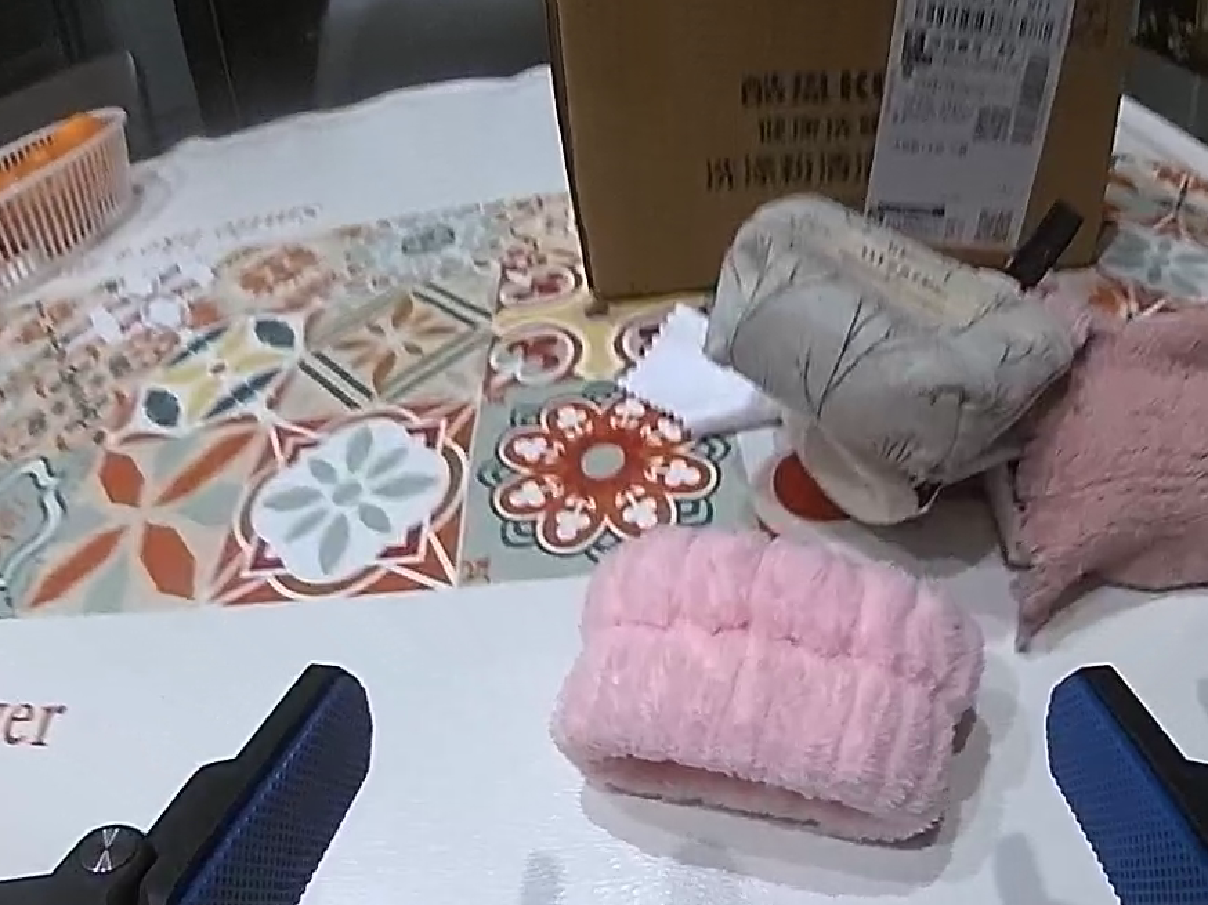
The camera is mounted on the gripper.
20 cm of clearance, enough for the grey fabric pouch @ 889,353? Yes.
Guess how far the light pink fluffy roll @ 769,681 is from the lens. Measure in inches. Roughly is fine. About 6 in.
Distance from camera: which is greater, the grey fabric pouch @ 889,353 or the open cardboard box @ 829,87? The open cardboard box.
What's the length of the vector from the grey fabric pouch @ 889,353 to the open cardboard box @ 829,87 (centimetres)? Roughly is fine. About 16 cm.
